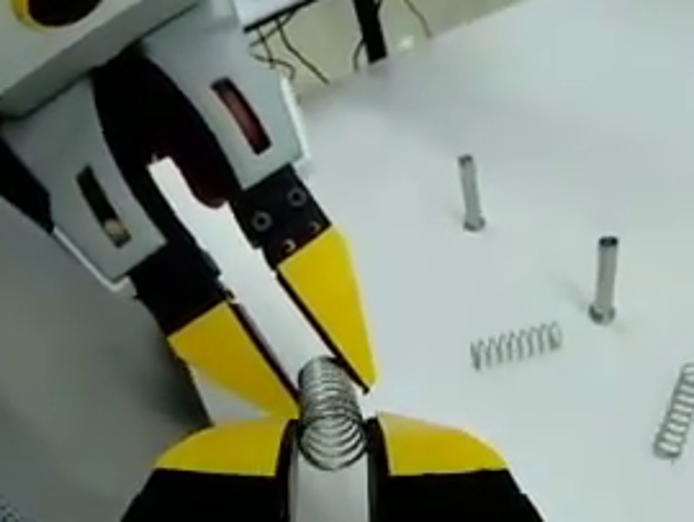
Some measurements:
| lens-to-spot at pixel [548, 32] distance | 648mm |
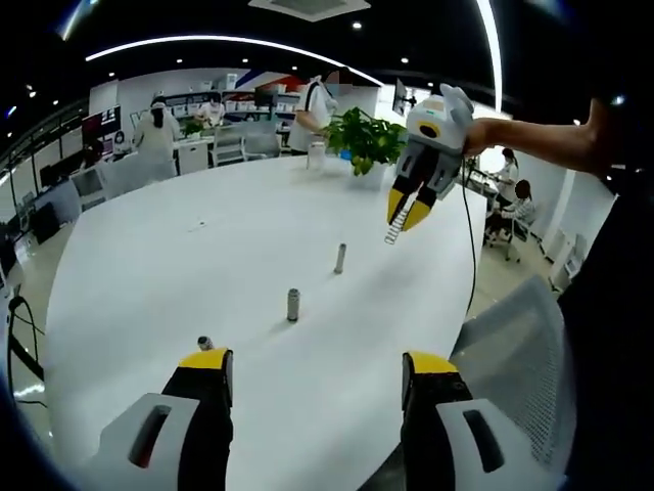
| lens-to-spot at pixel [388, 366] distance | 247mm |
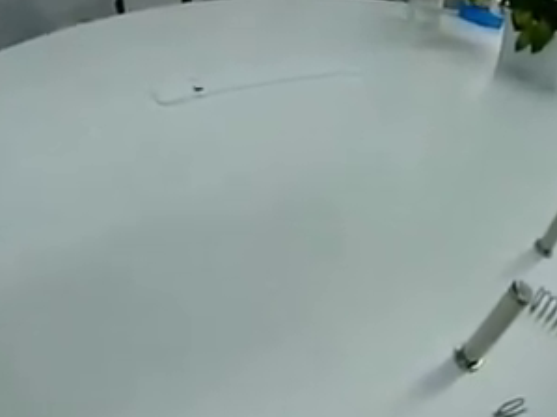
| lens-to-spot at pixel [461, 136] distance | 378mm |
